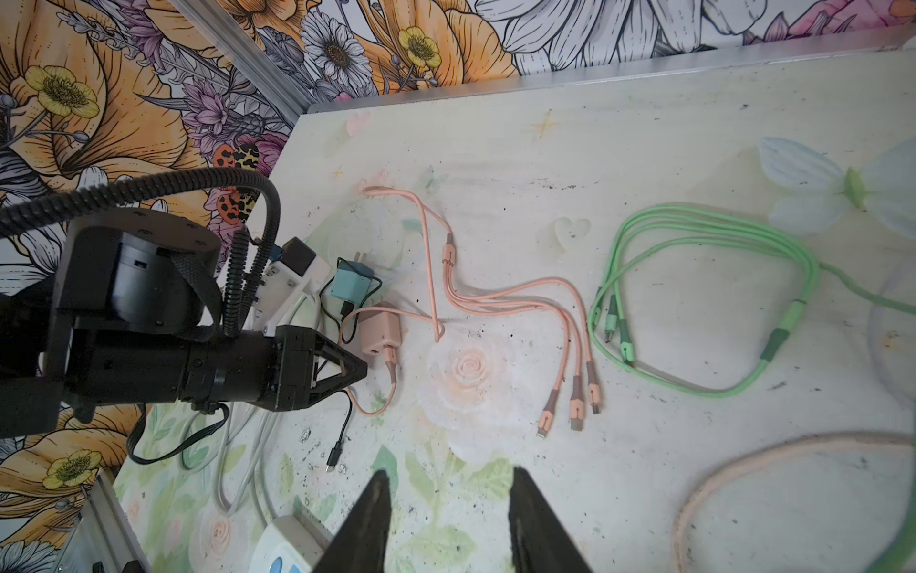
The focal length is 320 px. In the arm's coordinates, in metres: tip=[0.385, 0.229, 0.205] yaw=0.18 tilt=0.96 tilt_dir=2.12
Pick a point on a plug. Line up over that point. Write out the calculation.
Plug: pixel (379, 334)
Going straight down, the gripper lands at: (557, 461)
Offset right in the picture ~ -0.173 m
Offset up in the picture ~ 0.119 m
Picture right, in the arm's axes = (cos(yaw), sin(yaw)) = (cos(0.18), sin(0.18)) = (0.984, 0.179)
Picture up, in the arm's axes = (-sin(yaw), cos(yaw)) = (-0.179, 0.984)
Move = offset right * picture right + offset up * picture up = -0.173 * (0.984, 0.179) + 0.119 * (-0.179, 0.984) = (-0.192, 0.086) m
Goal = tip + move = (0.385, 0.229) + (-0.192, 0.086) = (0.193, 0.315) m
Length of the move = sqrt((-0.192)**2 + 0.086**2) = 0.210 m
Lined up to begin with (within 0.02 m)? 0.210 >= 0.02, so no
